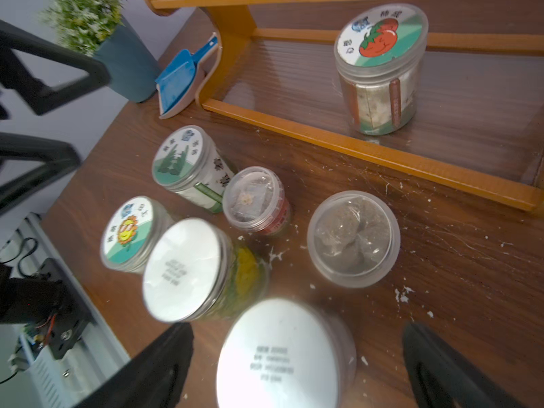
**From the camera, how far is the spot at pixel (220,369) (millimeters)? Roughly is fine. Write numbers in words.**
One hundred sixty-two millimetres.

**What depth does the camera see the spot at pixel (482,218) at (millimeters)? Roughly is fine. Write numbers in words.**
Two hundred fifteen millimetres.

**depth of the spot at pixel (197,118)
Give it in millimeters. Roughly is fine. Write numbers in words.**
Four hundred sixty millimetres.

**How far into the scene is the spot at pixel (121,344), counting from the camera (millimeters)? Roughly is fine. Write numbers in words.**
Three hundred twenty-four millimetres.

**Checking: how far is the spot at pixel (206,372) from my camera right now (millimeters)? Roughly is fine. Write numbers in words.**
Two hundred sixty-four millimetres.

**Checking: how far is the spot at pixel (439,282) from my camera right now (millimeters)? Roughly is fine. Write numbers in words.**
Two hundred eleven millimetres.

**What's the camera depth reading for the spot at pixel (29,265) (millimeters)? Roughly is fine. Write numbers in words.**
Four hundred seventy-three millimetres.

